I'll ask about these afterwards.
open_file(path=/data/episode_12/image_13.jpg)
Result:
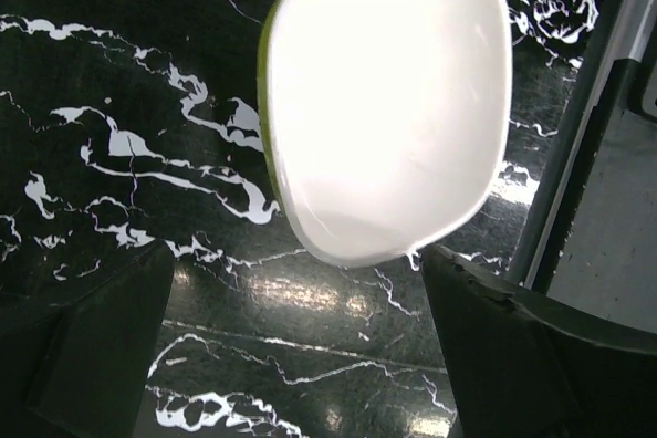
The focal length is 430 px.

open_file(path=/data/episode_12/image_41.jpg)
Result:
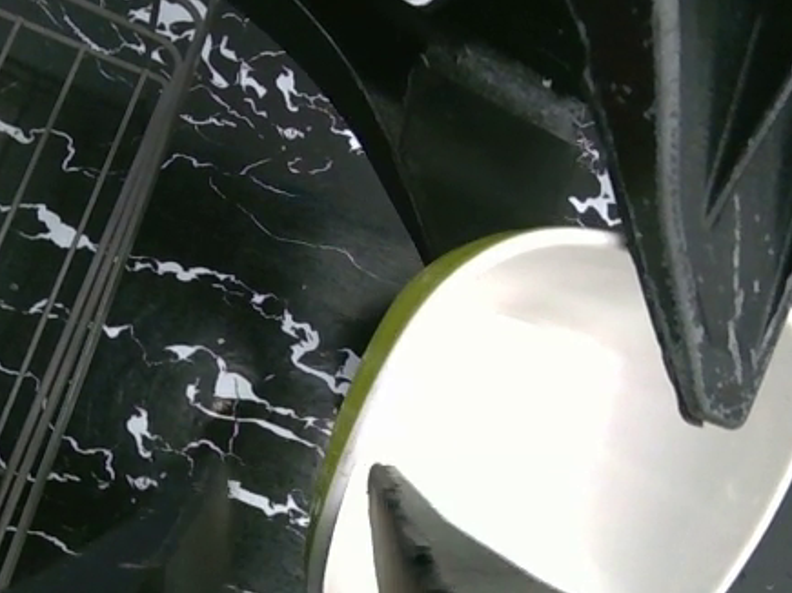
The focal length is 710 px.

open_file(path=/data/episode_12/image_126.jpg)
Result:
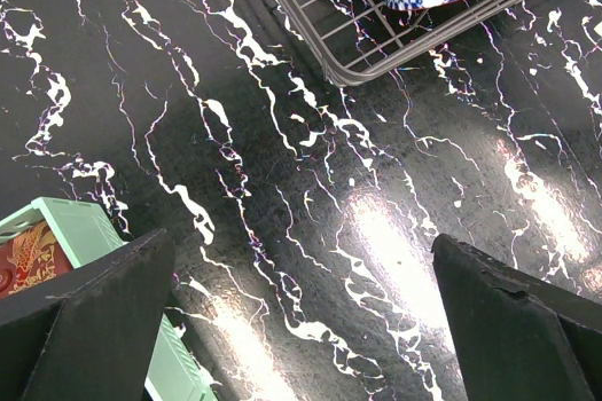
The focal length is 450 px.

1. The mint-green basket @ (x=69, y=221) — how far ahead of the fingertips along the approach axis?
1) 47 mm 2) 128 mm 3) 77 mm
3) 77 mm
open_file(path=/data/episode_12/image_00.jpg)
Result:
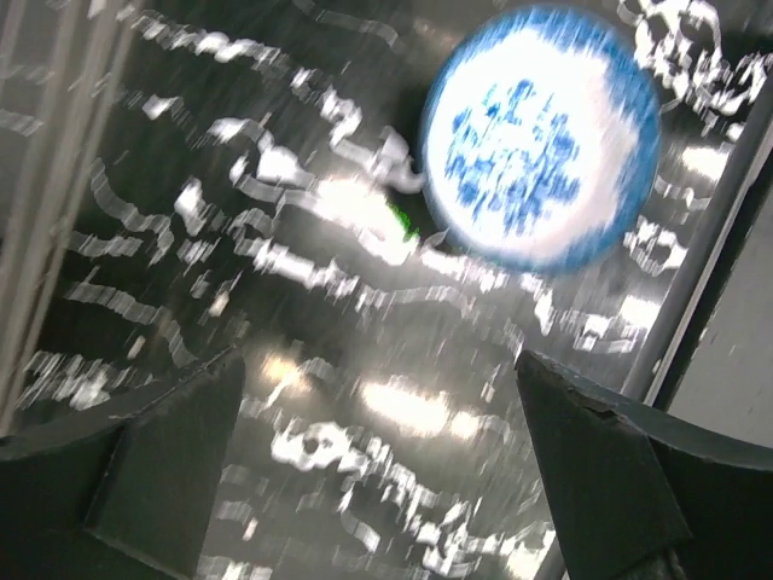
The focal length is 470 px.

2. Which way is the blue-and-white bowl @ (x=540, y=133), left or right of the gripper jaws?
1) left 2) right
2) right
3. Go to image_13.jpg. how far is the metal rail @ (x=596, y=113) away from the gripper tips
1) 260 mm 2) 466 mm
1) 260 mm
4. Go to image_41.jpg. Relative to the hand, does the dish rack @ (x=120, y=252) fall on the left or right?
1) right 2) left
2) left
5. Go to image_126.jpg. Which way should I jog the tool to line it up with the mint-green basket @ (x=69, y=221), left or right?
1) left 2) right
1) left
